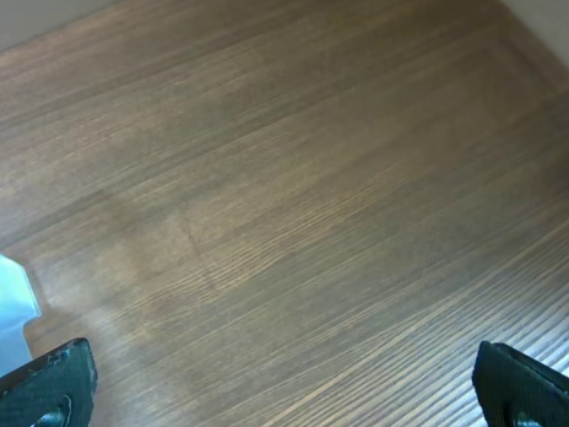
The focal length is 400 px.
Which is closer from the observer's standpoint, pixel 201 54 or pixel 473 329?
pixel 473 329

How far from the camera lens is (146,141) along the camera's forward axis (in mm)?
428

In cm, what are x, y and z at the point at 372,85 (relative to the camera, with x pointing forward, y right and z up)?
(45.4, 10.1, 14.7)

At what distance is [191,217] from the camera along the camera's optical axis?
401mm

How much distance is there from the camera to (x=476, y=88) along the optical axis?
17.89 inches

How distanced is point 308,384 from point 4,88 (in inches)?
17.82

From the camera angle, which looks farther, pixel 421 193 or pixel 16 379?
pixel 421 193

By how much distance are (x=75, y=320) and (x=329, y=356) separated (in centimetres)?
23.5

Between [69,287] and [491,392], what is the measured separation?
0.38 meters

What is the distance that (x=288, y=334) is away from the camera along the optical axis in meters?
0.37

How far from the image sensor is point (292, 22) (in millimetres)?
482

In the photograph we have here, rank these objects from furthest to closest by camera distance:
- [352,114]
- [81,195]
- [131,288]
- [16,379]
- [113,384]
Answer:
[352,114]
[81,195]
[131,288]
[113,384]
[16,379]

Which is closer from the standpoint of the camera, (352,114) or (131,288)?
(131,288)

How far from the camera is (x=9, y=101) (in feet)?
1.45

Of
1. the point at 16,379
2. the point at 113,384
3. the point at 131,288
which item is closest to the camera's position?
the point at 16,379

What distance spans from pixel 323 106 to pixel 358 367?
275 mm

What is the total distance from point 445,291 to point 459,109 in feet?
0.68

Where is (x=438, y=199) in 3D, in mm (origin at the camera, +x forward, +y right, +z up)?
(410, 160, 15)

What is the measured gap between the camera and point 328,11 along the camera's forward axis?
0.49m

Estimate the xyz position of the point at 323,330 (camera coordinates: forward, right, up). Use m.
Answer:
(0.367, 0.036, -0.108)

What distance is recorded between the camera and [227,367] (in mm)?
357

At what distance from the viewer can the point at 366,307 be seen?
37.4 centimetres

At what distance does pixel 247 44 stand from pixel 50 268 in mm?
321
